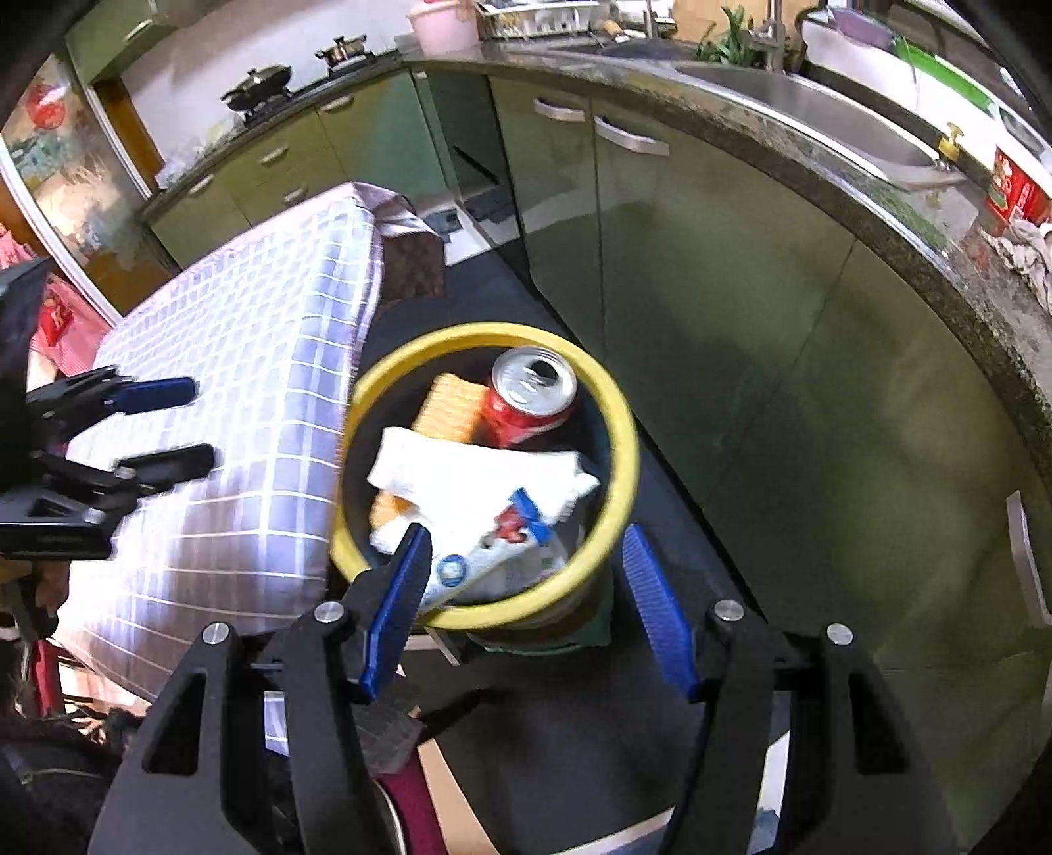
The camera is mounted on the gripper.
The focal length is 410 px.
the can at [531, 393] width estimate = 3 inches.
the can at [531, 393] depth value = 10 inches.
